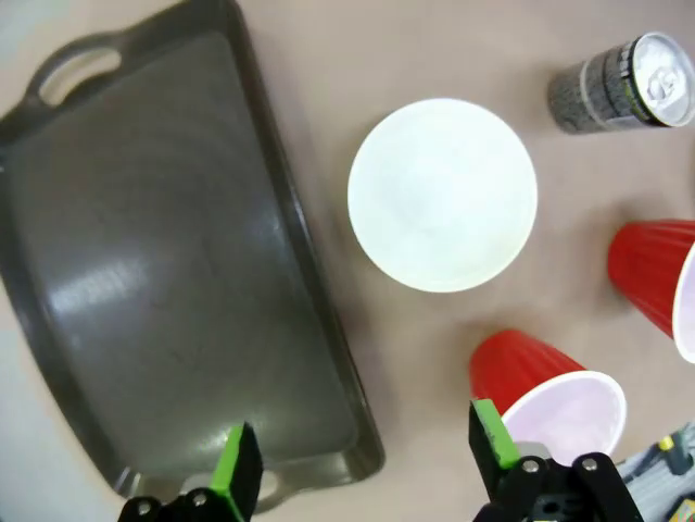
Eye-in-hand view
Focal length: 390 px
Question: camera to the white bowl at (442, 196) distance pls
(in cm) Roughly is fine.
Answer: 26

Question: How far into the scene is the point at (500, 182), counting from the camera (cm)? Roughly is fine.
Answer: 23

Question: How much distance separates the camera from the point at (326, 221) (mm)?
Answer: 269

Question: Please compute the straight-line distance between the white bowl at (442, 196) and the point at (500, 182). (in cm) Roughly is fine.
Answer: 4

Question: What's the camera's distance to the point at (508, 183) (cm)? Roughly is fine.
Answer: 23

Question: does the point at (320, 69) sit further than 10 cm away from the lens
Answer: Yes

